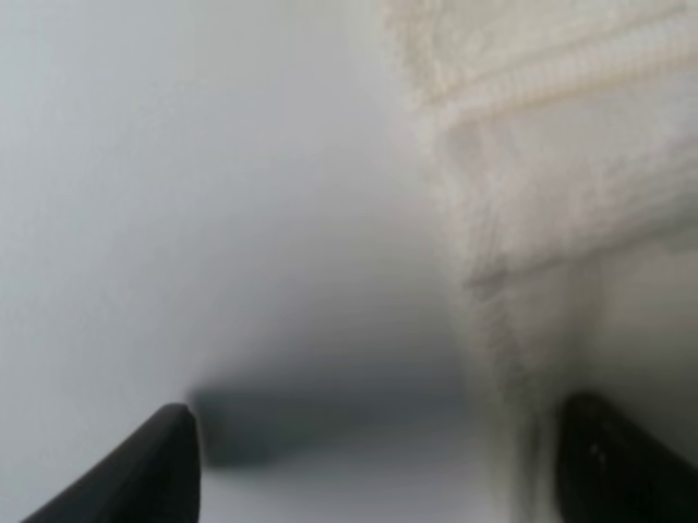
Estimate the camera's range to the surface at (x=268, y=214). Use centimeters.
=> 11.2 centimeters
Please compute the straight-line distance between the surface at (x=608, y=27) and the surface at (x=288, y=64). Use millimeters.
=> 48 millimeters
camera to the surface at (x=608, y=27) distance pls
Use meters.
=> 0.098 meters
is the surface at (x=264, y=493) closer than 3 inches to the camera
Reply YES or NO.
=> NO
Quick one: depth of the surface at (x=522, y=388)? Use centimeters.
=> 12.3 centimeters
